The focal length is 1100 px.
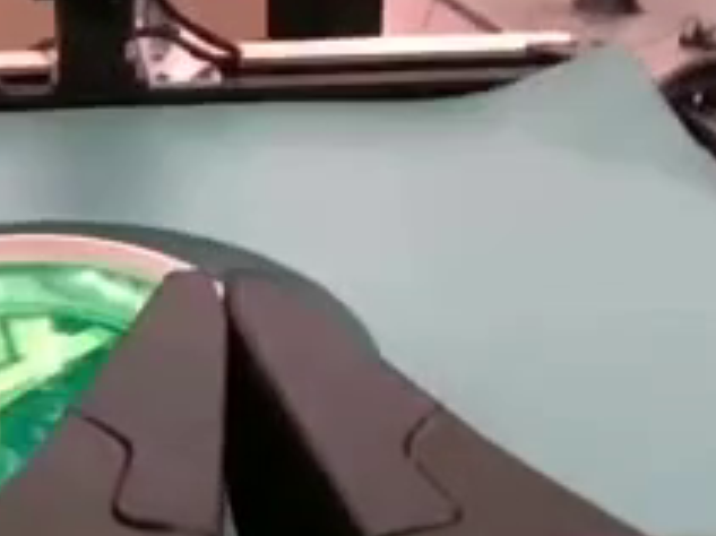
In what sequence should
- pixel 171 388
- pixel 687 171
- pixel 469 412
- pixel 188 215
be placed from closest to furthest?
pixel 171 388 → pixel 469 412 → pixel 188 215 → pixel 687 171

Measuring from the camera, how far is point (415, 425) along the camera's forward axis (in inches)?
2.97

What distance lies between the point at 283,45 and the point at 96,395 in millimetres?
835

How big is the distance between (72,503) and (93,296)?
369 millimetres

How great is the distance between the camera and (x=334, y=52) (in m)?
0.86

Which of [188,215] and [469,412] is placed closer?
[469,412]

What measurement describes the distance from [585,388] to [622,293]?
8.7 cm

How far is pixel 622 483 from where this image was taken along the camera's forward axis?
1.341ft

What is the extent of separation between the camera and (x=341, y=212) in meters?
0.60

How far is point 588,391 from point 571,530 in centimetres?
40.7

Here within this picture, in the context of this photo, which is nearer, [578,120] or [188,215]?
[188,215]

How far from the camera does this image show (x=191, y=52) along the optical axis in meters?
0.80

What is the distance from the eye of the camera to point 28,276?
426 mm

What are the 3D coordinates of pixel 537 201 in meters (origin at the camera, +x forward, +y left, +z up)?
(0.631, -0.093, 0.037)

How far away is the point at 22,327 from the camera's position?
1.329 ft

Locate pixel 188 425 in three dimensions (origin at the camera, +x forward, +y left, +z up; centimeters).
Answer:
(7.2, 1.1, -1.0)

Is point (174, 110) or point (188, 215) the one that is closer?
point (188, 215)

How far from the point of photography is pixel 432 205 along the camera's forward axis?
0.62 metres

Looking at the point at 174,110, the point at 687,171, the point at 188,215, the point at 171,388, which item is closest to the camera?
the point at 171,388

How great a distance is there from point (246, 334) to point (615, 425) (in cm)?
36.9

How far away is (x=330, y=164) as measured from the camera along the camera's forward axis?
664 millimetres

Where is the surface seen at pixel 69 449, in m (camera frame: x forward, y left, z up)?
(0.068, 0.018, -0.011)

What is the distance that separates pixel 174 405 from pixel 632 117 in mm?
709
